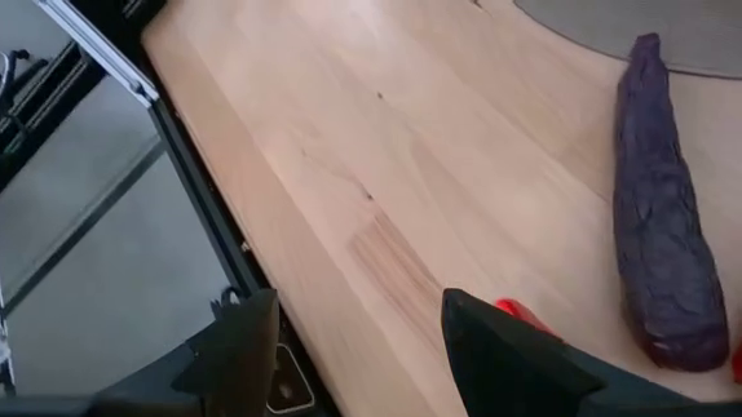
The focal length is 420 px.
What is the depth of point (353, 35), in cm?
32.7
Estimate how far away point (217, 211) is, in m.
0.347
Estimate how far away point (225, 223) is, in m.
0.341
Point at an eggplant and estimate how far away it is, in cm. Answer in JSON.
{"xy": [674, 301], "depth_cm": 17.0}
